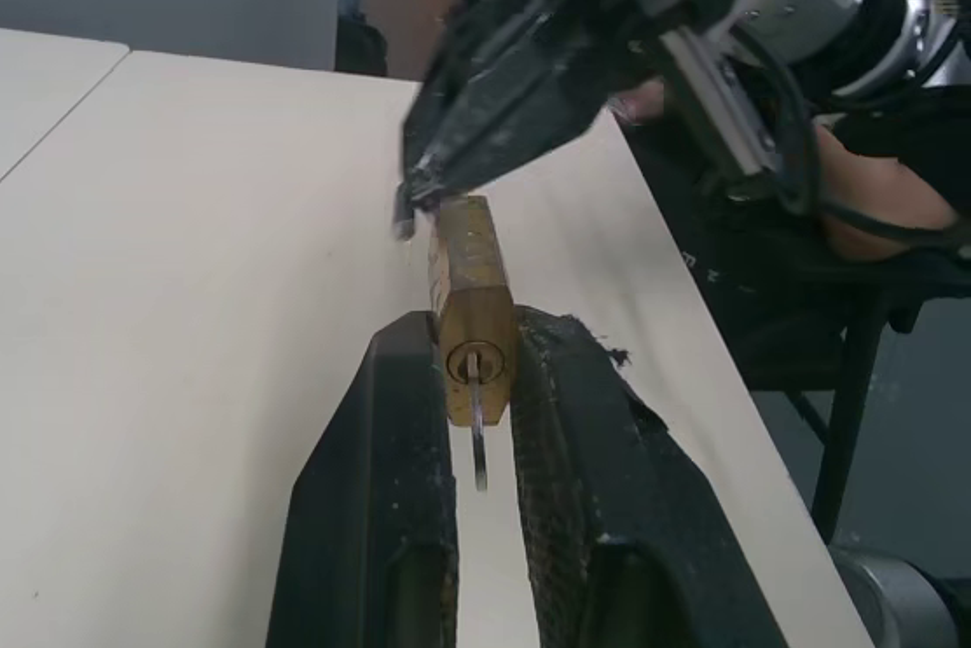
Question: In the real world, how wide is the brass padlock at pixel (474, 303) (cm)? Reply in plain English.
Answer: 1.1 centimetres, roughly.

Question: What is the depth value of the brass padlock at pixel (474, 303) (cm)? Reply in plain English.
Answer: Its depth is about 9.4 centimetres.

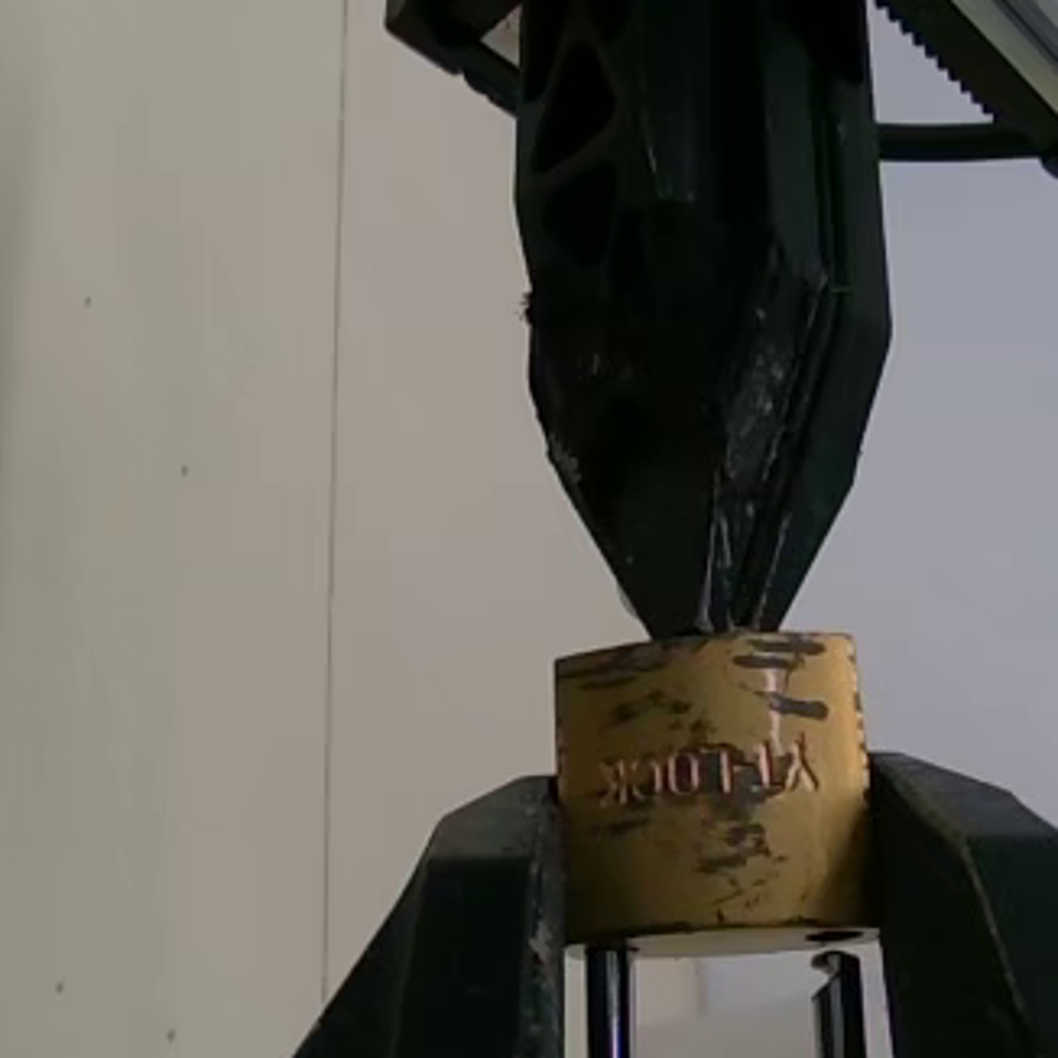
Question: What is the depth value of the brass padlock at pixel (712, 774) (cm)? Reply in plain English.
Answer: Its depth is about 9.3 centimetres.

